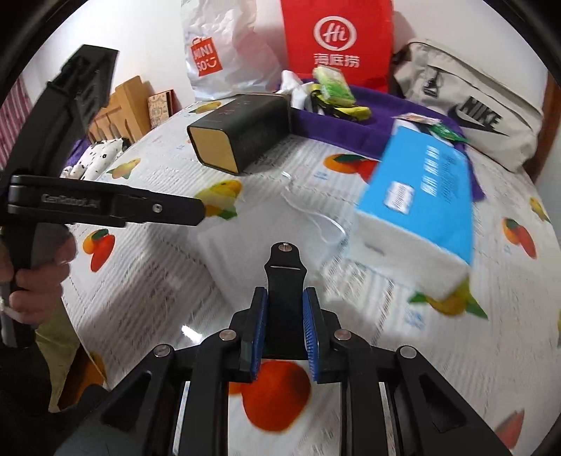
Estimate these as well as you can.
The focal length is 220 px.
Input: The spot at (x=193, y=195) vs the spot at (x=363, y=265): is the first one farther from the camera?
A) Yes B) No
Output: A
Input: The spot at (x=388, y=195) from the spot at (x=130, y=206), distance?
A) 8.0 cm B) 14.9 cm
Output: B
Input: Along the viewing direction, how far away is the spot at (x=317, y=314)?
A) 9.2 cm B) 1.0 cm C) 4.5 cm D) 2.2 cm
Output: A
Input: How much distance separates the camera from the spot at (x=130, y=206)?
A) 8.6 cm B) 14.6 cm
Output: A
